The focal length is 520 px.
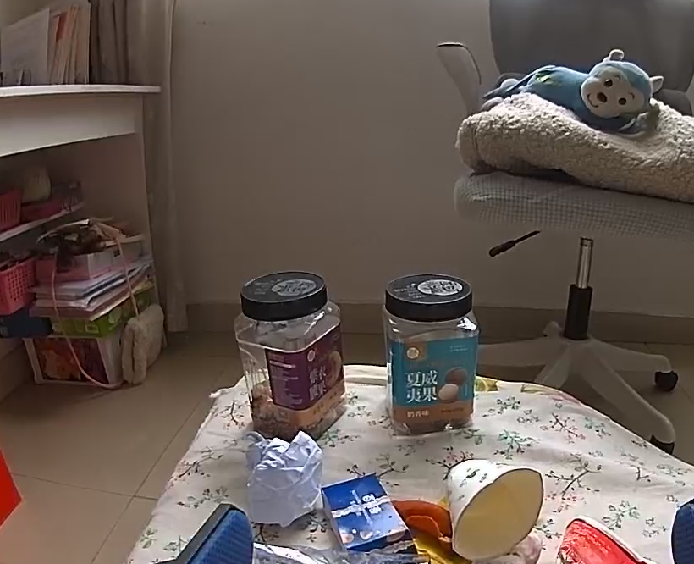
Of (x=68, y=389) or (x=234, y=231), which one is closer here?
(x=68, y=389)

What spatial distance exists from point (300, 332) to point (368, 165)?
933 mm

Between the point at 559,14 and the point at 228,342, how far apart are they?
123.4cm

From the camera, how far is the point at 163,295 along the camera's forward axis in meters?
1.452

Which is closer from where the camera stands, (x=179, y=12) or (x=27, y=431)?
(x=27, y=431)

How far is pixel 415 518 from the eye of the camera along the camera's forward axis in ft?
1.337

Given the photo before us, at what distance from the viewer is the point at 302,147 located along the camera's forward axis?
4.577 feet

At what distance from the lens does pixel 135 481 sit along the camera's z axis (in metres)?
0.906

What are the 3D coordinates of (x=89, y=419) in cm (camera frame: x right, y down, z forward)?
(-64.0, 29.7, 112.8)

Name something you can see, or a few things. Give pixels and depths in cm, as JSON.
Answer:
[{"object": "small blue box", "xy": [364, 511], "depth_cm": 42.0}, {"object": "paper cup", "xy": [495, 507], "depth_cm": 34.3}, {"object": "office chair", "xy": [600, 209], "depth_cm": 71.6}]

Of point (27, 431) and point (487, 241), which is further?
point (487, 241)

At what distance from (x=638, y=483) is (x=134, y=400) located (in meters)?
1.136

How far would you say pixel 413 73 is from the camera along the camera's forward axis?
1.297m

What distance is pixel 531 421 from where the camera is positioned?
55.9 cm

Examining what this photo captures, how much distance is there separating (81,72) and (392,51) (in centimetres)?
85.0

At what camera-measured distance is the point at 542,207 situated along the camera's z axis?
740mm

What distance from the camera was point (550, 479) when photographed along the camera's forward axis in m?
0.458

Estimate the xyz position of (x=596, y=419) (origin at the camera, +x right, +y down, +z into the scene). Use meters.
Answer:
(0.305, 0.167, 0.575)
